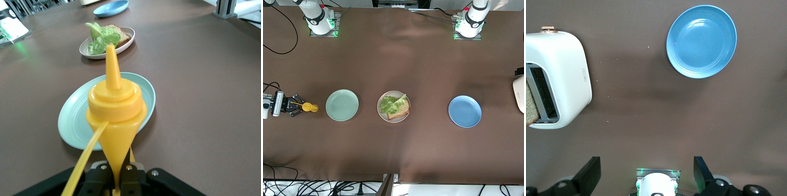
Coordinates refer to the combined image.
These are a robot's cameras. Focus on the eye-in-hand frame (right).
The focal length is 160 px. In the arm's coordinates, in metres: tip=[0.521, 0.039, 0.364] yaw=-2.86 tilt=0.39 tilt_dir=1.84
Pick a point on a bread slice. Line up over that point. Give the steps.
Bread slice: at (530, 104)
Where the gripper would land: (654, 65)
Offset right in the picture ≈ -0.286 m
Offset up in the picture ≈ -0.041 m
Picture right, in the arm's axes = (cos(yaw), sin(yaw)) = (cos(-2.86), sin(-2.86)) = (-0.961, -0.278)
Picture up, in the arm's axes = (-sin(yaw), cos(yaw)) = (0.278, -0.961)
Move = offset right · picture right + offset up · picture up = -0.286 · (-0.961, -0.278) + (-0.041) · (0.278, -0.961) = (0.263, 0.119) m
Goal = tip + move = (0.521, 0.039) + (0.263, 0.119) = (0.784, 0.158) m
Length of the move = √(0.263² + 0.119²) = 0.289 m
Already lined up (within 0.02 m)? 0.289 ≥ 0.02, so no
